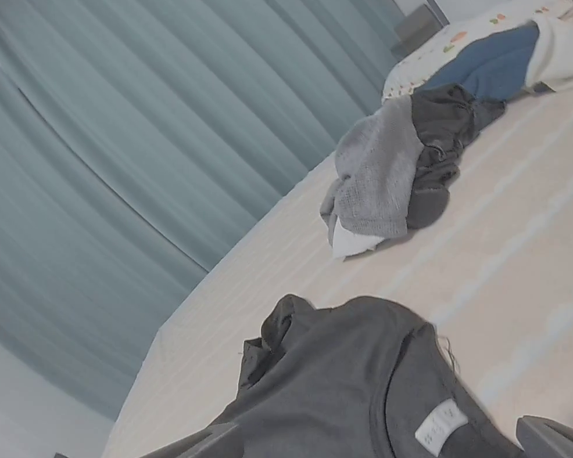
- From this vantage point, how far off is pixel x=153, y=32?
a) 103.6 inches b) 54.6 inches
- b)
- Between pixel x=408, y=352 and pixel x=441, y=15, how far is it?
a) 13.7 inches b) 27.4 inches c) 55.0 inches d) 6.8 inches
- c)
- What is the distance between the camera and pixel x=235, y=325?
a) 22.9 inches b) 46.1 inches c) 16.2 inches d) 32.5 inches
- a)
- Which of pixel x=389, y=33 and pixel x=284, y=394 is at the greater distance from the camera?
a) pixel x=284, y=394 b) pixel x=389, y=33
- b)
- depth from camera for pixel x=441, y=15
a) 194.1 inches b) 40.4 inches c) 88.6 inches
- b)
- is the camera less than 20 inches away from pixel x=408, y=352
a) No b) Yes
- b)
